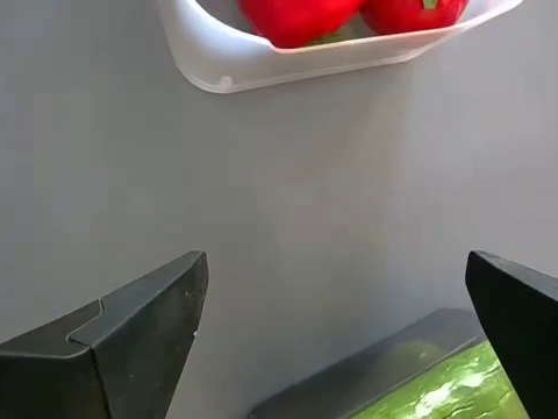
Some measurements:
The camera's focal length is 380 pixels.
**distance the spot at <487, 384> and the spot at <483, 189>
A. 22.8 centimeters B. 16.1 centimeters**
B

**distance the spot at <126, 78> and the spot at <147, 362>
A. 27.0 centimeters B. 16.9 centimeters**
B

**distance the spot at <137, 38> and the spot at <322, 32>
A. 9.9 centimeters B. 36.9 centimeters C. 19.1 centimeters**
A

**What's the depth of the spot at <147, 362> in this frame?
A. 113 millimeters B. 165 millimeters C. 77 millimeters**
C

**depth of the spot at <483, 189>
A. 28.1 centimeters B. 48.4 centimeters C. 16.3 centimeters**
A

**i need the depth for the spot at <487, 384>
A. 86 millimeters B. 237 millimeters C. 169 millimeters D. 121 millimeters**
C

